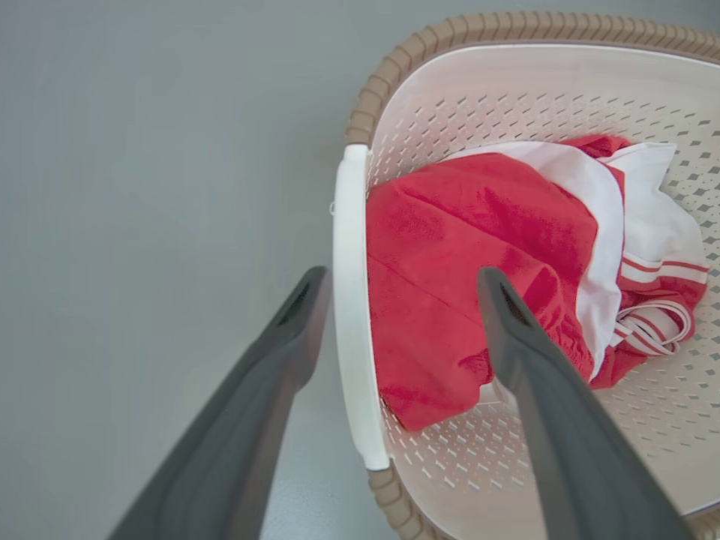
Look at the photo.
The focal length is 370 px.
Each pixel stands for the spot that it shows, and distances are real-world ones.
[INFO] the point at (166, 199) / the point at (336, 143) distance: 12.3 centimeters
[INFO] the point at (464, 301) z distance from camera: 18.4 centimeters
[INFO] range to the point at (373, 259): 20.0 centimeters
